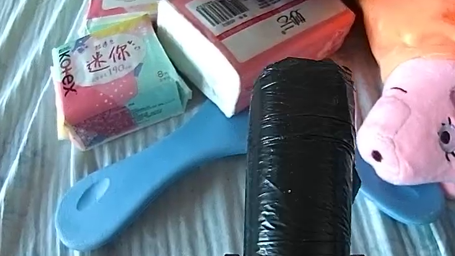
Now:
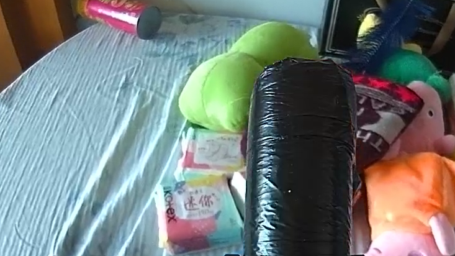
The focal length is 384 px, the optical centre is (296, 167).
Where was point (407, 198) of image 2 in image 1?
[431, 9]
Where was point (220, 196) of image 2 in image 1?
[141, 42]
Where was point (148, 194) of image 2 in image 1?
[48, 72]
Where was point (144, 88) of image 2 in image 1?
out of view
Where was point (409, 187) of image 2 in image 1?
out of view
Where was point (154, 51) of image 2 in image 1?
out of view
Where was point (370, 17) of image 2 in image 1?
out of view
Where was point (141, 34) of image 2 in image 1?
out of view
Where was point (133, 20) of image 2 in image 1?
out of view
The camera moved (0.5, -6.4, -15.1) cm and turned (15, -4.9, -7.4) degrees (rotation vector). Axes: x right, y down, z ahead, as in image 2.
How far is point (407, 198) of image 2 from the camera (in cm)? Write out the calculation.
In image 1: (431, 9)
Lens distortion: too large to triangulate
Estimated depth: about 40.1 cm
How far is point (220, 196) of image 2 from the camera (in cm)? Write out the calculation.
In image 1: (141, 42)
Lens distortion: too large to triangulate
Estimated depth: about 41.9 cm
